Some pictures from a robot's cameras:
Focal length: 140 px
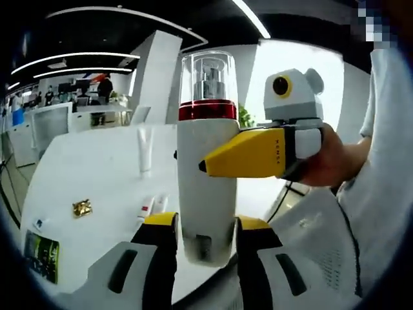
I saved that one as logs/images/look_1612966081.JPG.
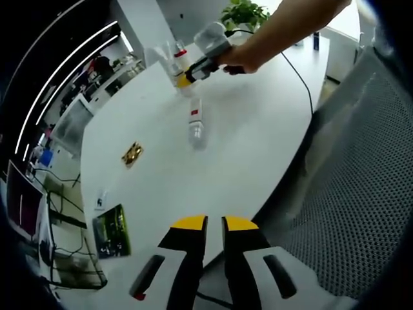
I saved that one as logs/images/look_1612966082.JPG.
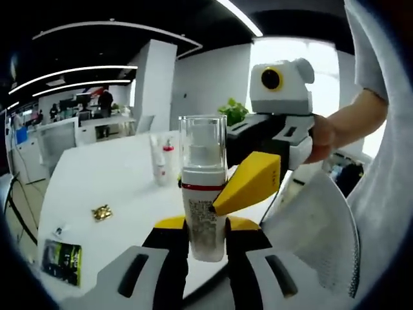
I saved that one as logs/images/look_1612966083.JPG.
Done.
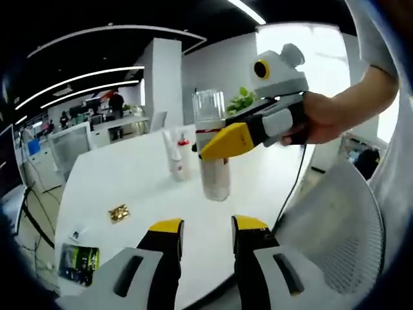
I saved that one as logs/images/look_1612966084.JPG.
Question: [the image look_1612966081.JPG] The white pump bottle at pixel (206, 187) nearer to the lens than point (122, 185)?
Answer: yes

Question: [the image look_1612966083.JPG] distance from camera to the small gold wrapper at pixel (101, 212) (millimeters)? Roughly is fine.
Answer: 281

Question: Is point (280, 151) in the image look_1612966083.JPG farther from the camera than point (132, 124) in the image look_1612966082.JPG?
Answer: no

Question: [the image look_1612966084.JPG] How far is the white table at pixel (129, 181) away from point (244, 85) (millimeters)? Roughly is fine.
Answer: 2701

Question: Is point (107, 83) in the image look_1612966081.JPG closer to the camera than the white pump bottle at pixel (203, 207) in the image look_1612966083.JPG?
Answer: no

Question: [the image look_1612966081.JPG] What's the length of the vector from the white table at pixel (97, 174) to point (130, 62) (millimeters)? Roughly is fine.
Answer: 5737

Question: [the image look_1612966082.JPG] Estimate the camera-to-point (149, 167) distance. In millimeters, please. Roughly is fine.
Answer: 280

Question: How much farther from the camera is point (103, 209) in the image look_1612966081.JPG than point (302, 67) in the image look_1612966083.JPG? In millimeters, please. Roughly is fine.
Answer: 157

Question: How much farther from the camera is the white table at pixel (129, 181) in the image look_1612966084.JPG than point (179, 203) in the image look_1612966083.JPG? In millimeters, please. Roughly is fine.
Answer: 71

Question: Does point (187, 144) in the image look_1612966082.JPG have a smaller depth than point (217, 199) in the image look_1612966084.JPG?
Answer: no

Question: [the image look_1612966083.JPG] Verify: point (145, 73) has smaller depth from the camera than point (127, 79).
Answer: yes

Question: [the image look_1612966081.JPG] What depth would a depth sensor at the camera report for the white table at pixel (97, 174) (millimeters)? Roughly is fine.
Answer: 373

